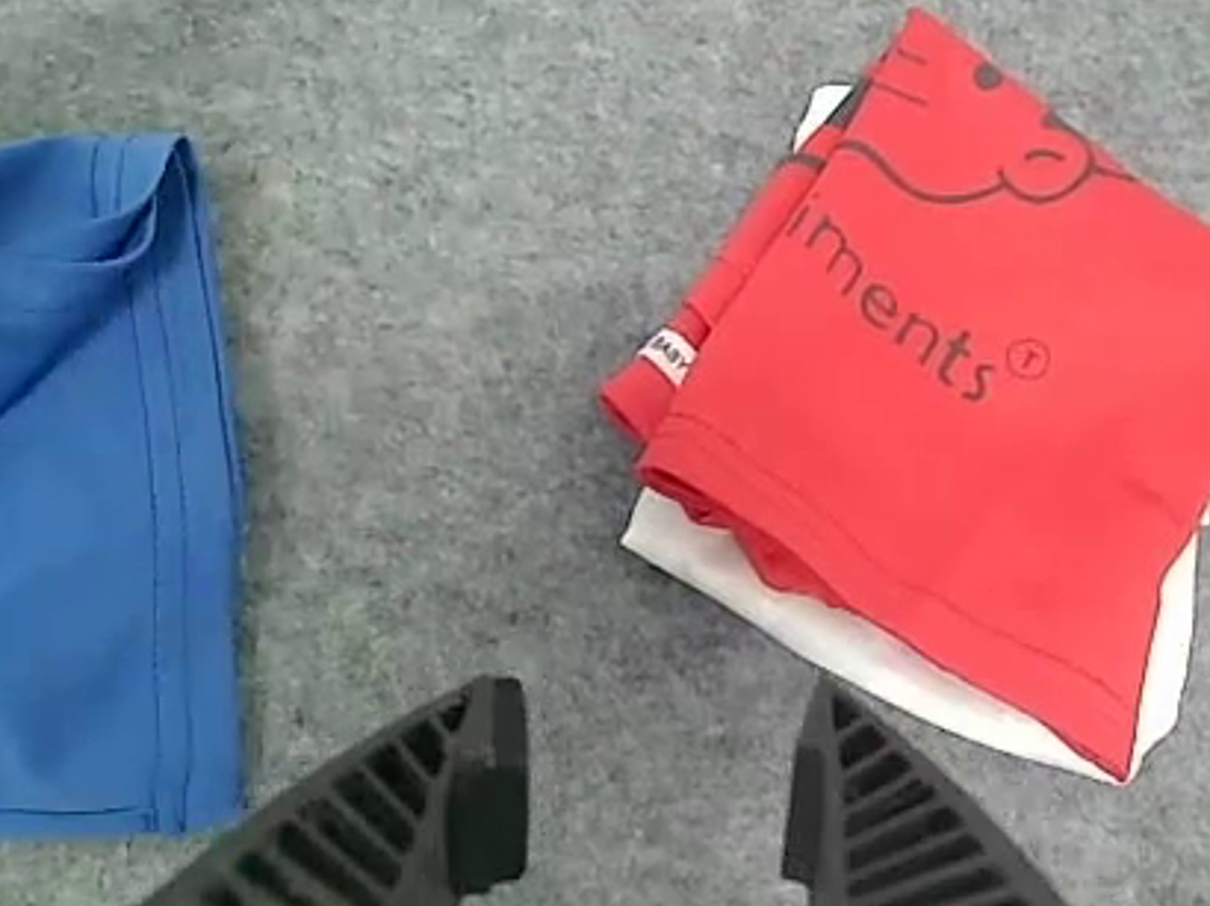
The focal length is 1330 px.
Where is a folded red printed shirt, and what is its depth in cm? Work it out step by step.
Pixel: (975, 385)
Edge pixels: (724, 242), (1197, 579)
Span in pixels = √((1197 - 724)² + (579 - 242)²) = 581 px
Actual span ≈ 16.9 cm
Distance from the camera = focal length · actual span / span in pixels = 1330 · 16.9 / 581 = 38.7 cm
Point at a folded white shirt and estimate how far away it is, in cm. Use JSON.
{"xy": [1173, 644], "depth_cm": 37.6}
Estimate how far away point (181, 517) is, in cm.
28.9
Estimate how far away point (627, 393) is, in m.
0.34
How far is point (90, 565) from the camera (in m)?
0.28
